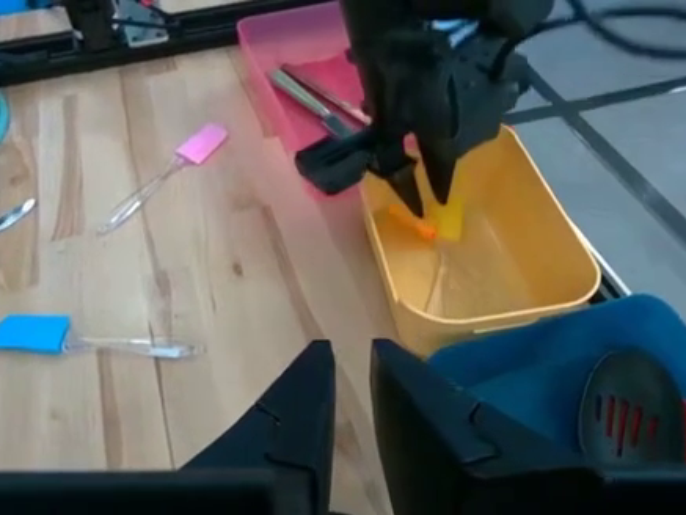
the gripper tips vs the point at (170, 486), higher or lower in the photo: Higher
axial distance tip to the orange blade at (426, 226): 36.6 cm
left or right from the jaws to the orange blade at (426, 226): Right
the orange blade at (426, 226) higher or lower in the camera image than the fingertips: Higher
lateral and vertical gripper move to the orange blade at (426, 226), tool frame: Right by 9.6 cm, then down by 6.5 cm
